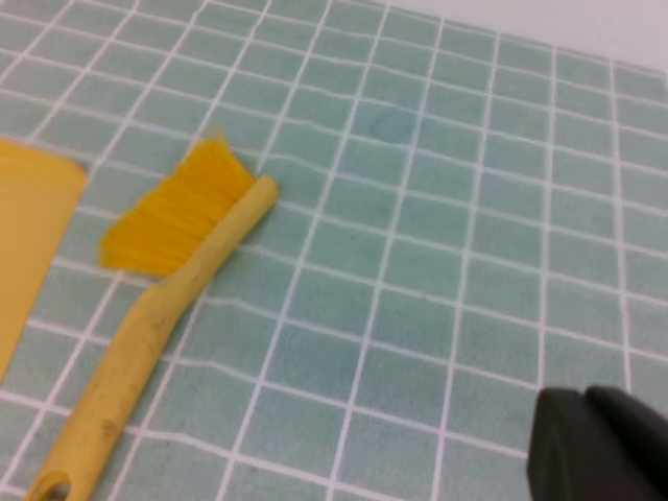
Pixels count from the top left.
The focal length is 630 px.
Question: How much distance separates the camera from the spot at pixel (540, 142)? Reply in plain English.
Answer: 472 millimetres from the camera.

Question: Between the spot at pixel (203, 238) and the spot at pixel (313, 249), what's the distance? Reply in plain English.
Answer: Around 67 millimetres.

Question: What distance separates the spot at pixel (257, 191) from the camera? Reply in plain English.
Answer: Depth: 384 millimetres.

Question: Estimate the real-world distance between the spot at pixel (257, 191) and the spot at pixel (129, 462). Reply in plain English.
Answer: Roughly 170 millimetres.

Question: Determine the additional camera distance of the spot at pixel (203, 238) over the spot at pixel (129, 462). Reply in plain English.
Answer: Just about 67 millimetres.

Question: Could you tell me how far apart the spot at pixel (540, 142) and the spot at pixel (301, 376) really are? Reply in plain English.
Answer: The distance is about 266 millimetres.

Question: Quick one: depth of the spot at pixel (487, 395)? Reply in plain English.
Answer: It's roughly 340 millimetres from the lens.

